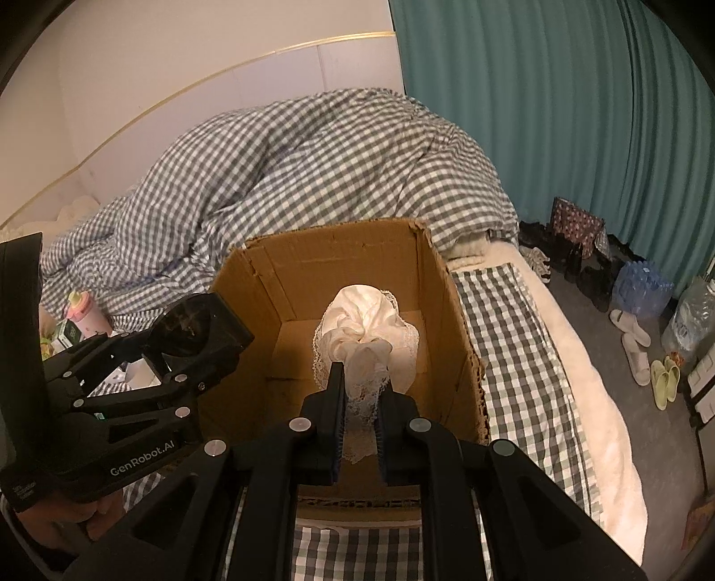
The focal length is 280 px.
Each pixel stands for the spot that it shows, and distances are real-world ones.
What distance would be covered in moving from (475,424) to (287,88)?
1300 mm

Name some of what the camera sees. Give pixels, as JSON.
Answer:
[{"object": "bunched white lace cloth", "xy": [367, 330]}]

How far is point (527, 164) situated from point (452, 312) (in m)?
1.513

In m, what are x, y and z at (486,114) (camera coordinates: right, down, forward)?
(0.615, -0.883, 0.990)

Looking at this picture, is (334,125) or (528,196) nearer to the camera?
(334,125)

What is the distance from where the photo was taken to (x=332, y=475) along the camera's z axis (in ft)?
0.224

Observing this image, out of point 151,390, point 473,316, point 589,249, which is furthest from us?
point 589,249

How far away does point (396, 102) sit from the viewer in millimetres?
432

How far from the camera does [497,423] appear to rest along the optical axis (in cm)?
23.6

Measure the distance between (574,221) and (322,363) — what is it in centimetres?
176.9

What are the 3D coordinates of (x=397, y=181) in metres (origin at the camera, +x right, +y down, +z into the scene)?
(0.061, -0.179, 0.387)

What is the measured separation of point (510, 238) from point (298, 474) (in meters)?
0.535

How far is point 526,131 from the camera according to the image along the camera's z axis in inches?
40.73

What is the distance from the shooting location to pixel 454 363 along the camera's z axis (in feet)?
0.616

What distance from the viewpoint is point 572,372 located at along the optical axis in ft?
0.812

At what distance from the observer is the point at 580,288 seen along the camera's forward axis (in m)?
1.091

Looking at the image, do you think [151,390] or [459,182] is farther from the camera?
[459,182]

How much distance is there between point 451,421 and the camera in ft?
0.623
